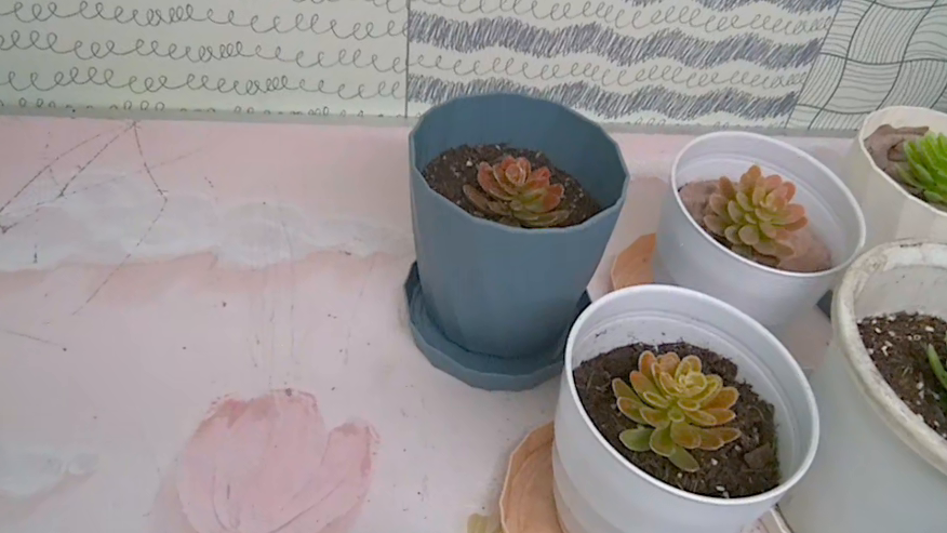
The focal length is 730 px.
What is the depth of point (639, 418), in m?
0.358
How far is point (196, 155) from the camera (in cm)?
58.9
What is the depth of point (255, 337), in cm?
48.4
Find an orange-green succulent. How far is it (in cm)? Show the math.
Pixel: (675, 397)
Edges: (633, 371), (711, 449)
Size in pixels = √((711 − 633)² + (449 − 371)²) = 110 px
True size ≈ 5.2 cm
Distance from the camera = focal length × true size / size in pixels = 730 × 5.2 / 110 = 34.5 cm
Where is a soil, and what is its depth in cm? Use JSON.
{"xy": [739, 468], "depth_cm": 36.7}
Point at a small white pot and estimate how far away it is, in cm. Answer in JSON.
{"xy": [645, 532], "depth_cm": 33.9}
